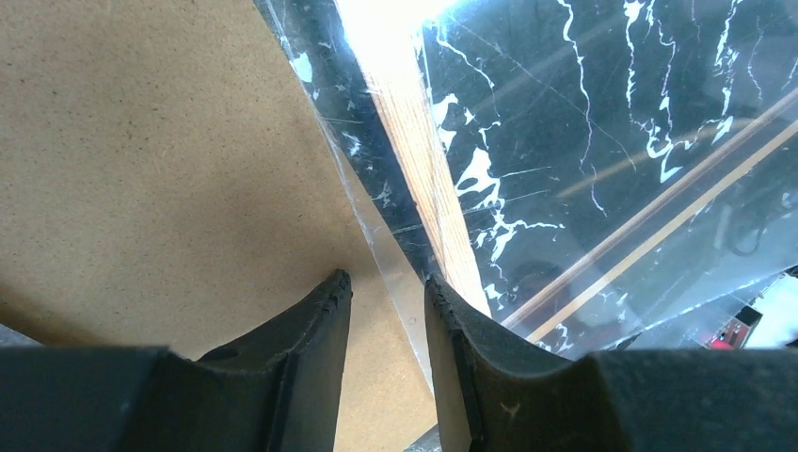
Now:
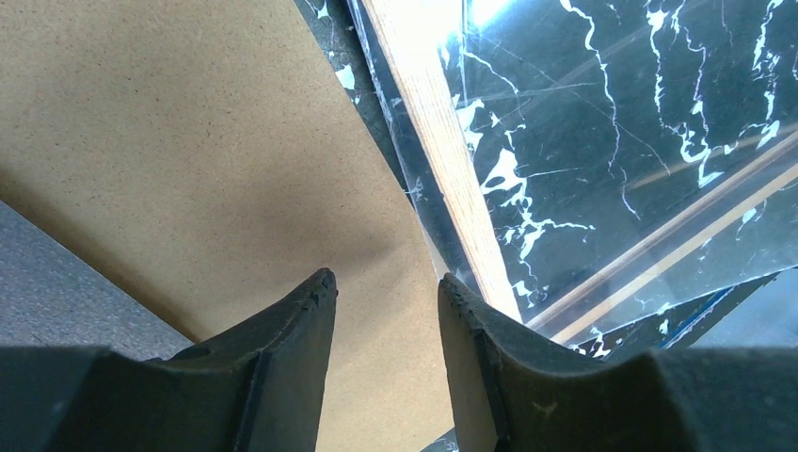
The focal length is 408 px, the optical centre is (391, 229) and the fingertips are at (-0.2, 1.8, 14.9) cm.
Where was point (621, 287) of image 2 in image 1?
[588, 286]
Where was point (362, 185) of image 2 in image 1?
[323, 192]
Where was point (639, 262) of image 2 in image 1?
[605, 259]
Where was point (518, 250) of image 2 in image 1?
[490, 253]
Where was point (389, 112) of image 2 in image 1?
[354, 109]
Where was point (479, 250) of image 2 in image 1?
[452, 255]
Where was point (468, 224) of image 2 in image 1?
[440, 229]
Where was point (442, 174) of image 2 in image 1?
[414, 177]
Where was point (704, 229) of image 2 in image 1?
[666, 224]
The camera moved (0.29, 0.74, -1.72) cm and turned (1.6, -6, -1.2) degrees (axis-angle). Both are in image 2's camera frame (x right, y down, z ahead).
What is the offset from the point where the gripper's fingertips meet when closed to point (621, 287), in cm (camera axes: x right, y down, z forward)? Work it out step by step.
Match in image 1: (588, 286)
Lens distortion: small
Without the rotation = (588, 286) rotated by (-1.6, 6, 1.2) degrees = (643, 306)
Disparity in x = 643 - 621 = 22 px
Pixels from centre = 643 - 391 = 252 px
Depth = (focal length * move right - pixels from centre * move ahead) / disparity = (408 * 0.29 - 252 * (-1.72)) / 22 = (118.32 - (-433.44)) / 22 = 551.76 / 22 = 25.1 cm
Right of the camera = (x - centre x) * depth / focal length = (621 - 391) * 25.1 / 408 = 14.1 cm
Down from the camera = (y - centre y) * depth / focal length = (287 - 229) * 25.1 / 408 = 3.6 cm
Offset = (right, down, depth) - fingertips = (14.1, 3.6, 25.1) - (-0.2, 1.8, 14.9) = (14.3, 1.8, 10.2) cm
Is that point where the fingertips would close? no
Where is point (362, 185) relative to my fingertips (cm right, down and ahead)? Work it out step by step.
Match in image 1: (323, 192)
Lens distortion: small
Without the rotation = (323, 192) rotated by (-1.6, 6, 1.2) degrees = (367, 203)
Disparity in y = 203 - 185 = 18 px
Pixels from centre = 203 - 229 = -26 px
Depth = (focal length * move down - pixels from centre * move ahead) / disparity = (408 * 0.74 - (-26) * (-1.72)) / 18 = (301.92 - 44.72) / 18 = 257.2 / 18 = 14.3 cm
Right of the camera = (x - centre x) * depth / focal length = (362 - 391) * 14.3 / 408 = -1.0 cm
Down from the camera = (y - centre y) * depth / focal length = (185 - 229) * 14.3 / 408 = -1.5 cm
Offset = (right, down, depth) - fingertips = (-1.0, -1.5, 14.3) - (-0.2, 1.8, 14.9) = (-0.8, -3.3, -0.6) cm
Is that point where the fingertips would close? no
